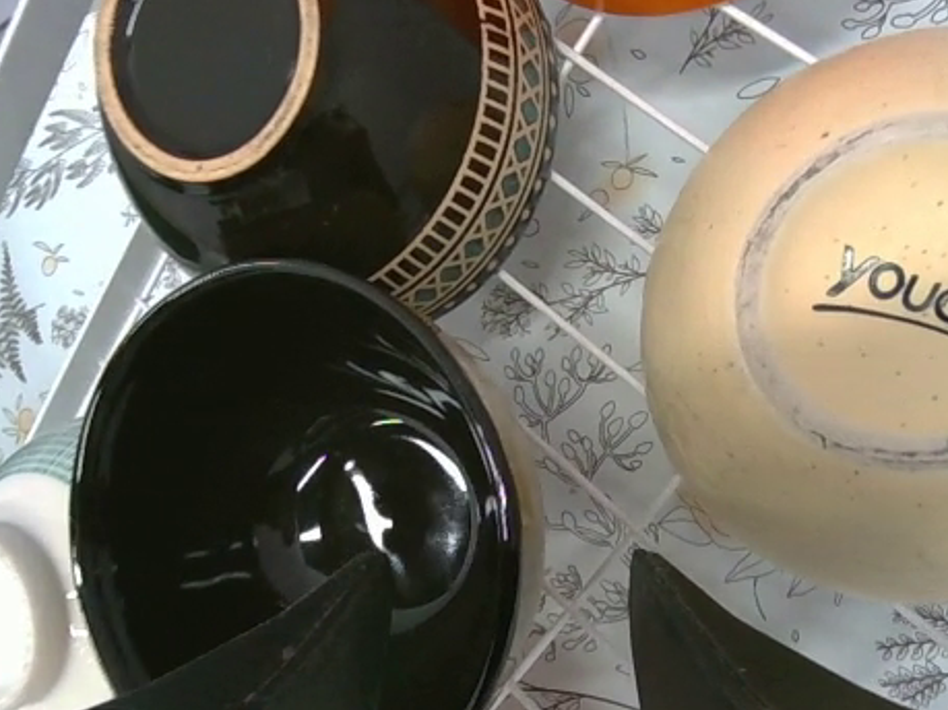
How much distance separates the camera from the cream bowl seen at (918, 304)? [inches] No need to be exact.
Around 4 inches.

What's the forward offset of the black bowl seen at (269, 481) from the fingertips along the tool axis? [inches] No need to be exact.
2 inches from the fingertips.

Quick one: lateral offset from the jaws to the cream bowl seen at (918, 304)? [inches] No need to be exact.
It comes to 2 inches right.

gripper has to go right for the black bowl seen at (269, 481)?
no

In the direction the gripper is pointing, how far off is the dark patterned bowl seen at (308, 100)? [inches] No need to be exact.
Something like 3 inches.

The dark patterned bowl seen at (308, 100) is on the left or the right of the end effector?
Going by the photo, left.

